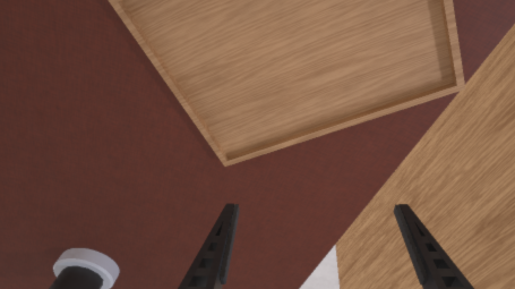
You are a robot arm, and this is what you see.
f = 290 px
<question>How far should I advance the hand so its fingertips are level with the tray at 302,22? Measure in centimeters.</question>
<answer>17.8</answer>
<question>Gripper-frame vertical error to the tray at 302,22? Measure in centimeters. Use signs: + is down.</question>
<answer>-2.9</answer>
<question>how far is the hand from pixel 27,3 at the finger tips
Measure in centimeters.</question>
<answer>31.2</answer>
